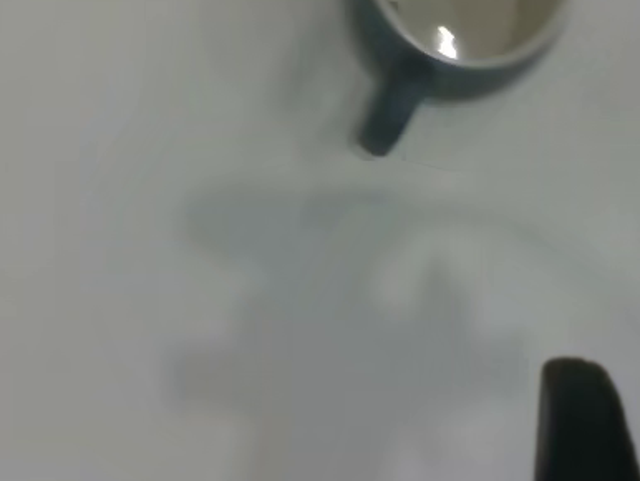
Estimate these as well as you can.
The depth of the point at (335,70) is 18.7 inches.
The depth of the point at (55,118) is 18.8 inches.
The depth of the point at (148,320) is 18.9 inches.
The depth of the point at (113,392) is 18.9 inches.
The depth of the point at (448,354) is 18.8 inches.
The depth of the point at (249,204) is 18.8 inches.
